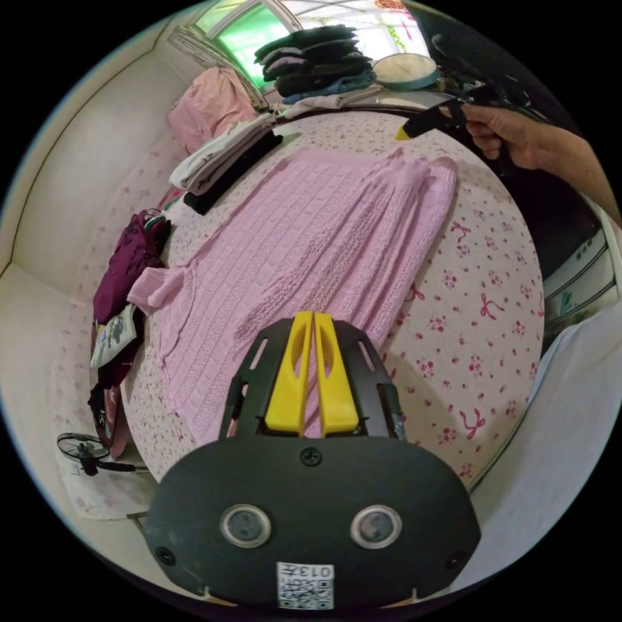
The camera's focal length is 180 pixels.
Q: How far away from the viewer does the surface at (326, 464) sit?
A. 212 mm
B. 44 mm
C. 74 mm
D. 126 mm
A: B
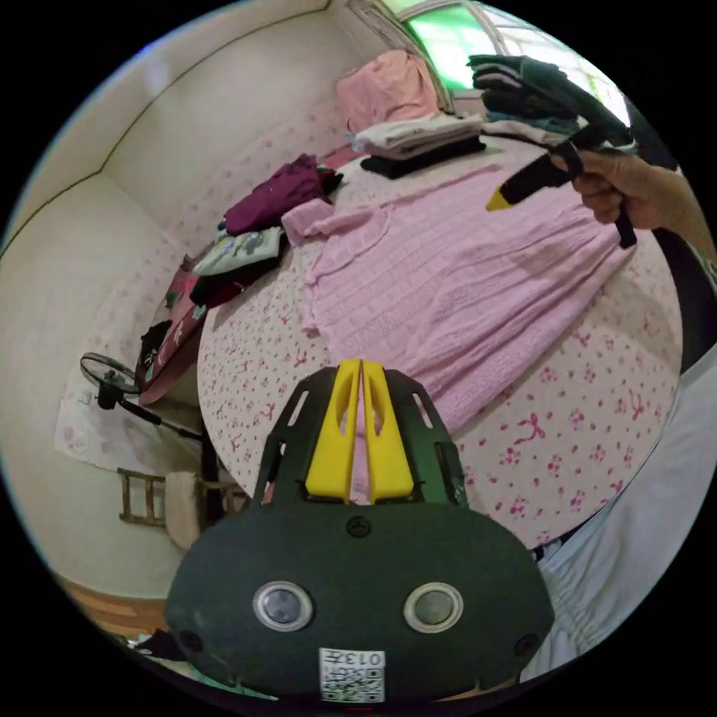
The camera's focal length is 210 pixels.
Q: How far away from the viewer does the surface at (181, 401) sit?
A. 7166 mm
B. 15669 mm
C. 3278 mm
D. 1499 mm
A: D
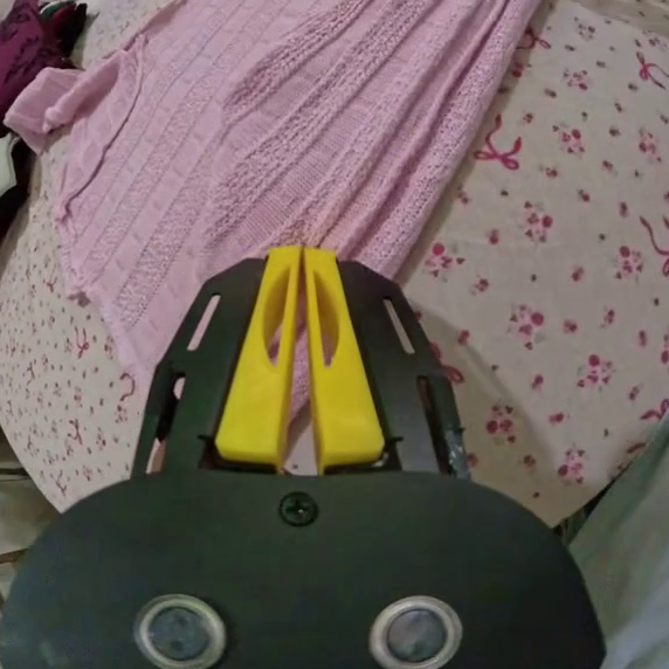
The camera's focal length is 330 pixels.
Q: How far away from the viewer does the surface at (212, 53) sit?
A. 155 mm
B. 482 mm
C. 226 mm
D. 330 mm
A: C
